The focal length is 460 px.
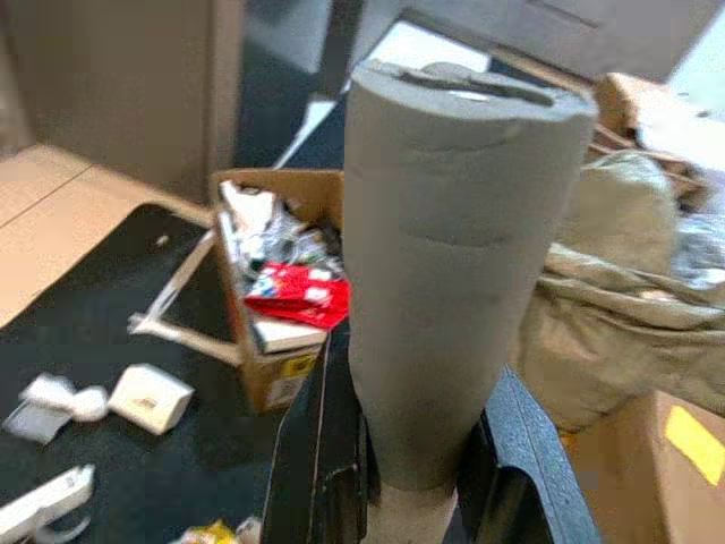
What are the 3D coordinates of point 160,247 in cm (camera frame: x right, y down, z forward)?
(-45.0, -4.4, 102.1)

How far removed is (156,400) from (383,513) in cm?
74.6

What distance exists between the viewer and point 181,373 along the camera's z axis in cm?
83.5

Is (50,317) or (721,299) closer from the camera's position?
(721,299)

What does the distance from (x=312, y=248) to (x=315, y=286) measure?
6.53 inches

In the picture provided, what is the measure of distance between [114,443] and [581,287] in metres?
0.782

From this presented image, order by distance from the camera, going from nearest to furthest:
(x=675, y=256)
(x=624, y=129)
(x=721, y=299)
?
(x=721, y=299) < (x=675, y=256) < (x=624, y=129)

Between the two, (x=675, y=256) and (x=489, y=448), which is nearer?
(x=489, y=448)

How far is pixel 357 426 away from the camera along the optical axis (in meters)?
0.066

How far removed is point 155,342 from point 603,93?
3.814ft

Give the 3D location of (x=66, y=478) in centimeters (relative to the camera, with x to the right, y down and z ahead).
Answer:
(-42.8, 30.6, 66.2)

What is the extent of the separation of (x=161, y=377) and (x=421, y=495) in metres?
0.778

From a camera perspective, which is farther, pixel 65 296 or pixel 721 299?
pixel 65 296

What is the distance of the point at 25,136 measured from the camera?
1.089 m

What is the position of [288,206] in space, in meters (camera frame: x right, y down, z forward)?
(-0.173, -0.142, 1.074)

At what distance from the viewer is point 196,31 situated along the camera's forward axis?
0.838 meters

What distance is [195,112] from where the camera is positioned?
95.0 cm

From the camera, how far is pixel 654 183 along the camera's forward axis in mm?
788

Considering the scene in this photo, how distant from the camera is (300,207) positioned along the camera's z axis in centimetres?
111.2

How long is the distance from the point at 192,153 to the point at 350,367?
1069 millimetres

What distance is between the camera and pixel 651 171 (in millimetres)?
815

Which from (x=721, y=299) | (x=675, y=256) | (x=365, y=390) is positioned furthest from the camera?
(x=675, y=256)

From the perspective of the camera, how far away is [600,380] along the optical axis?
0.746 meters
